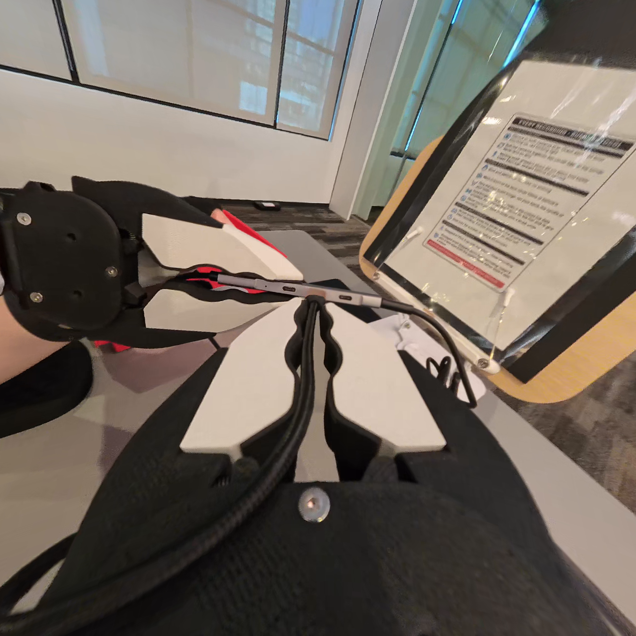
the spot at pixel <175, 149> distance from viewpoint	7.6 ft
dist the spot at pixel <175, 149> to the spot at pixel <148, 106>	1.0 ft
greater camera distance (the spot at pixel <302, 366>, the spot at pixel <106, 425>)	The spot at pixel <106, 425>
farthest of the spot at pixel <392, 45> and the spot at pixel <148, 106>	The spot at pixel <392, 45>
camera depth of the spot at pixel <420, 76>	10.8 ft
camera depth of the spot at pixel <37, 545>	0.7 ft
